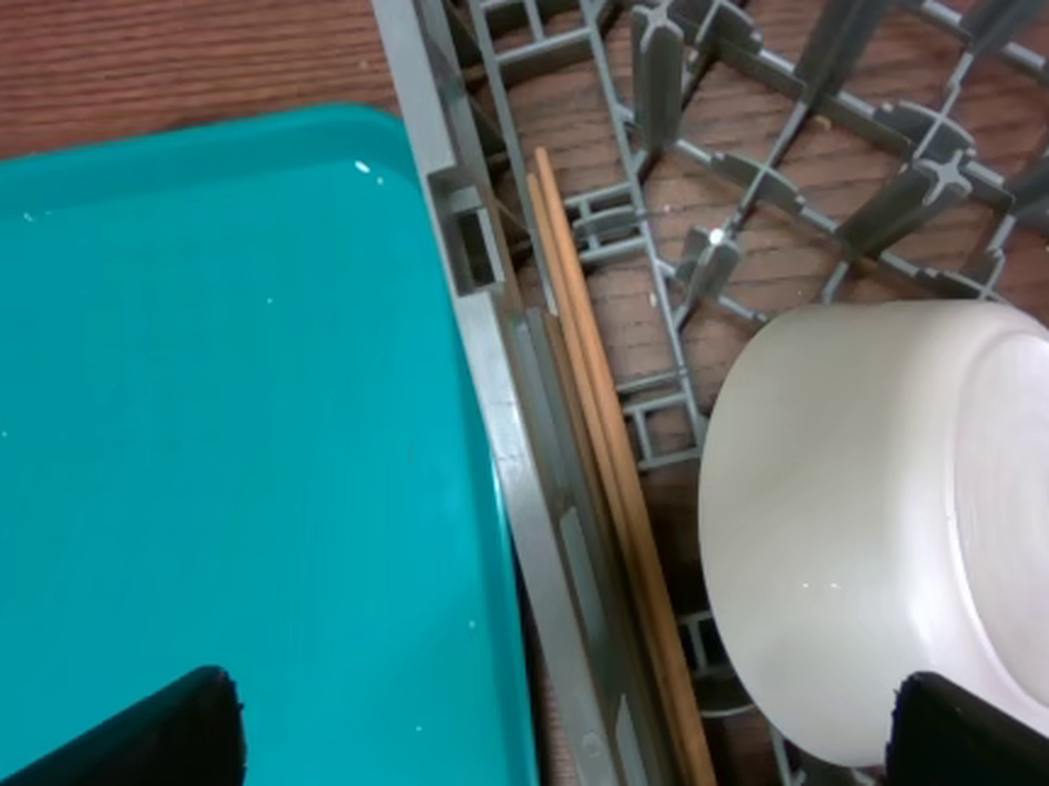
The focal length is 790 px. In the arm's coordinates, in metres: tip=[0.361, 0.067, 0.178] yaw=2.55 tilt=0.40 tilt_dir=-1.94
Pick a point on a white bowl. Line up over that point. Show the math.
White bowl: at (918, 546)
Where the gripper would land: (606, 542)
Gap right in the picture ≈ 0.059 m
Gap up in the picture ≈ 0.012 m
Picture right, in the arm's axes = (cos(yaw), sin(yaw)) = (cos(2.55), sin(2.55)) = (-0.830, 0.558)
Picture up, in the arm's axes = (-sin(yaw), cos(yaw)) = (-0.558, -0.830)
Move = gap right · picture right + gap up · picture up = 0.059 · (-0.830, 0.558) + 0.012 · (-0.558, -0.830) = (-0.056, 0.023) m
Target = tip + move = (0.361, 0.067) + (-0.056, 0.023) = (0.305, 0.090) m
Distance to move = √((-0.056)² + 0.023²) = 0.061 m
Lined up already (within 0.02 m)? 0.061 ≥ 0.02, so no
